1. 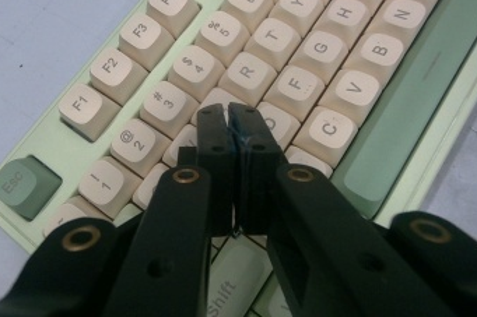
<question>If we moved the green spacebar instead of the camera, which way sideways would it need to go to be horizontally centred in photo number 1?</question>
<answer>Left</answer>
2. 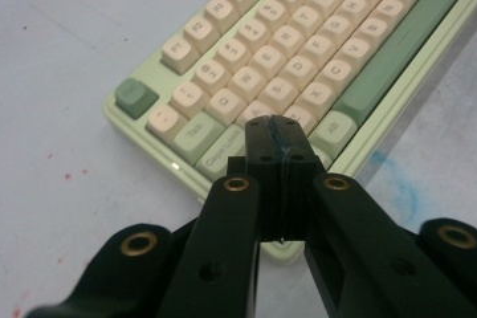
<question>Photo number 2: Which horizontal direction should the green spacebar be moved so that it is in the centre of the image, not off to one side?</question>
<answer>Left</answer>
